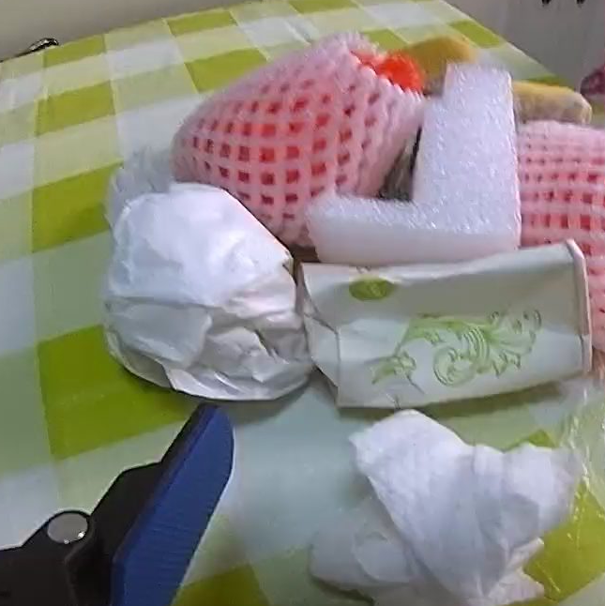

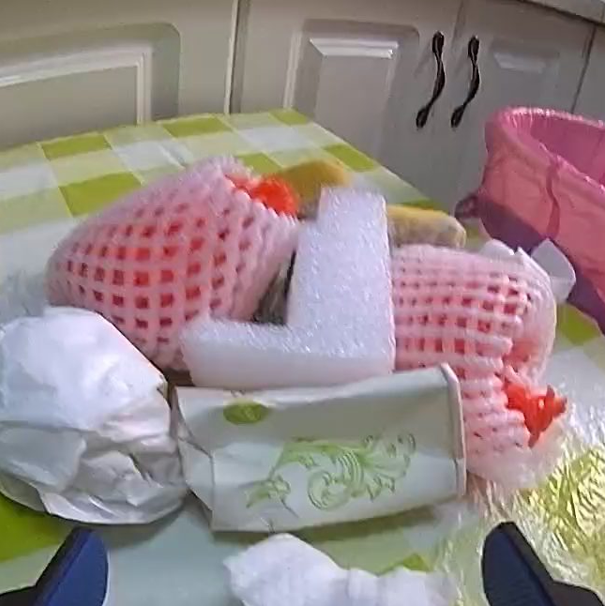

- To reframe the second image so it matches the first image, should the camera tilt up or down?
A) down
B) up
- A
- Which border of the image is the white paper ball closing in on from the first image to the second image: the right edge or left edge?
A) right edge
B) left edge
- B
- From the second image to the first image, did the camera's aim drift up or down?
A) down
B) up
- A
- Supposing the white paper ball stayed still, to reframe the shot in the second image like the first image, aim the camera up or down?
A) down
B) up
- A
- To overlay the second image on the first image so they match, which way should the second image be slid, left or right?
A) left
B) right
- B
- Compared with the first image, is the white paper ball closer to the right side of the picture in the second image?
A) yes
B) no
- B
